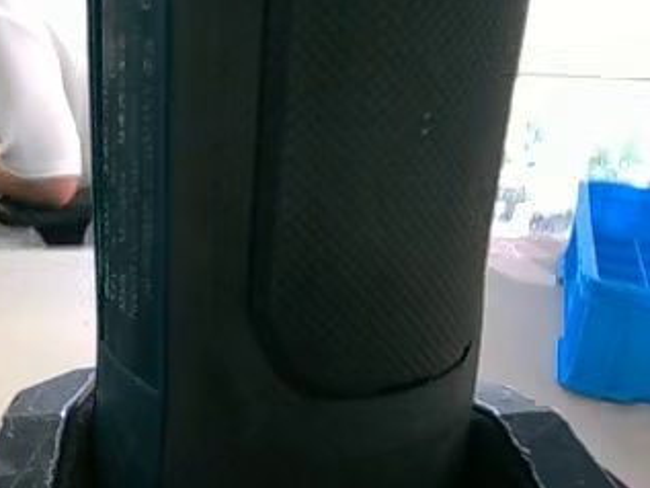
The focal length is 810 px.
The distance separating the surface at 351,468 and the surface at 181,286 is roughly 2.0 cm.
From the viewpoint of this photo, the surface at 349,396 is 6.3 cm away.
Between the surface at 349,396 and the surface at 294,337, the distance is 0.7 cm.
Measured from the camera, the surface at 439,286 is 6.4 cm away.
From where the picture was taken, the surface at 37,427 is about 7.0 cm away.
